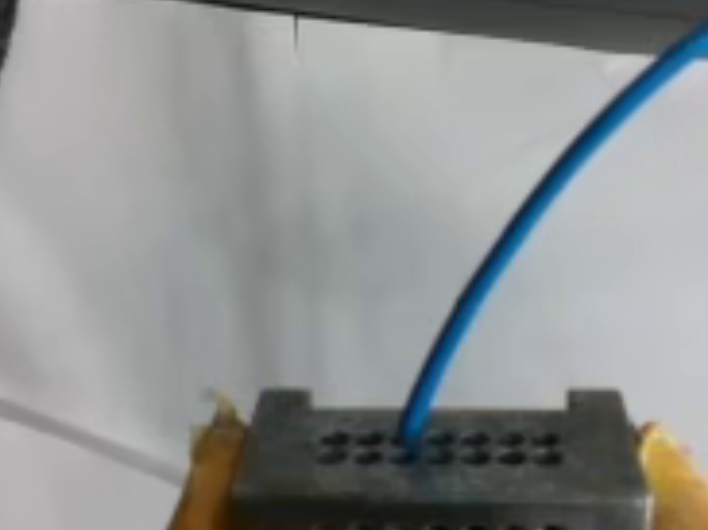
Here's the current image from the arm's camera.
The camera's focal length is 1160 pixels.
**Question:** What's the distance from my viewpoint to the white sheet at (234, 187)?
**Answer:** Maybe 40.0 cm.

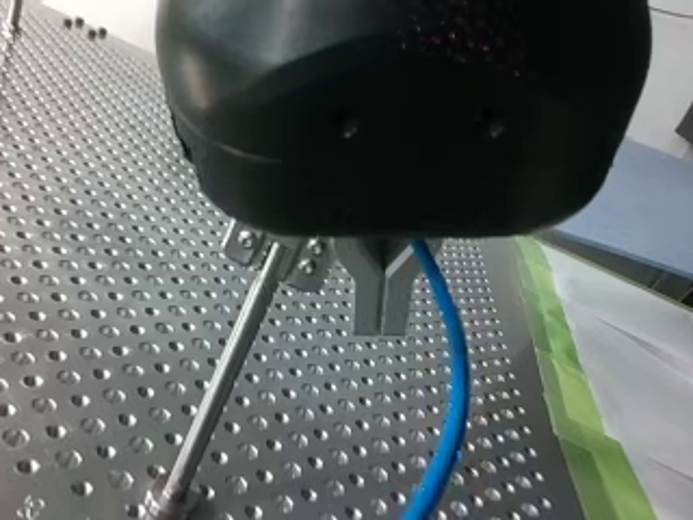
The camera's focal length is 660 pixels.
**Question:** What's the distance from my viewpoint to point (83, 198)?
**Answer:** Maybe 41.3 cm.

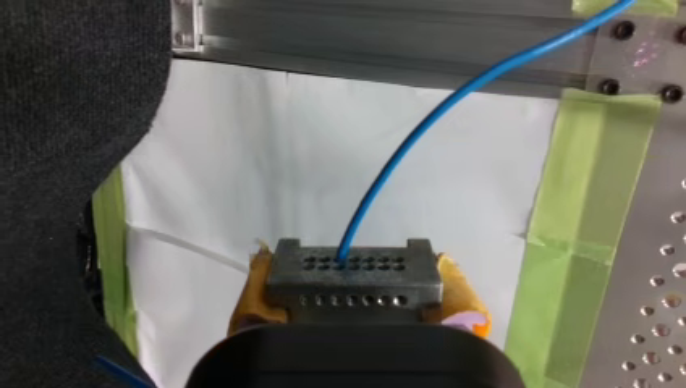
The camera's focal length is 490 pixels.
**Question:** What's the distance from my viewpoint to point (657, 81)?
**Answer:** Maybe 26.0 cm.

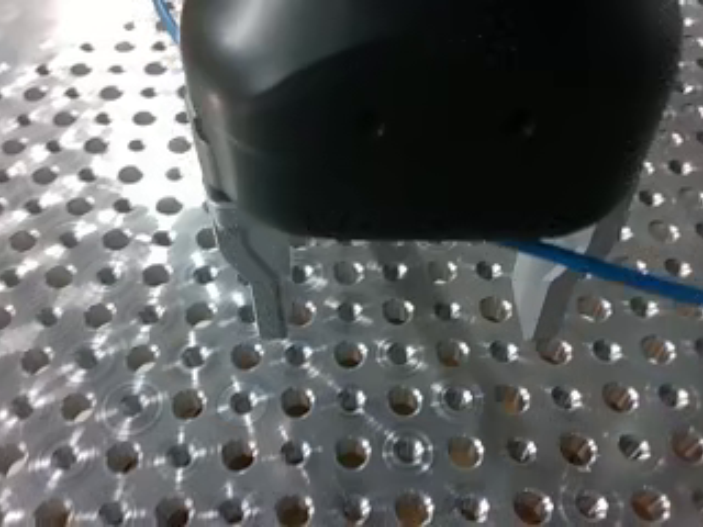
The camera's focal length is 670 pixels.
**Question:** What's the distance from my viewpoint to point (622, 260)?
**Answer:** Maybe 20.4 cm.

